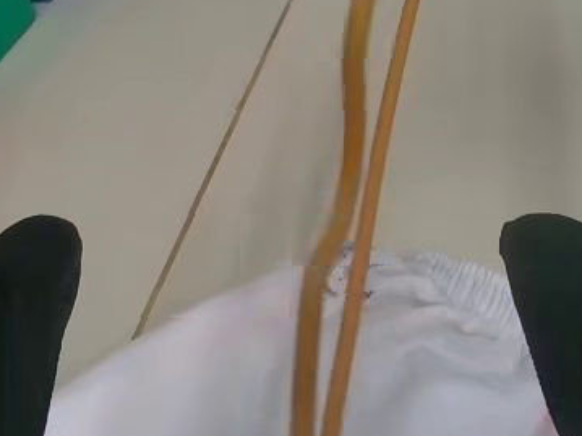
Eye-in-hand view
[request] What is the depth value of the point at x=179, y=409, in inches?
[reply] 10.8 in
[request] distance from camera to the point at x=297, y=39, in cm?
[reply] 45.9 cm
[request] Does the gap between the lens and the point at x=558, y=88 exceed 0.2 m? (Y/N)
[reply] Y
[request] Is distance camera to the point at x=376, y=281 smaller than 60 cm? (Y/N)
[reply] Y
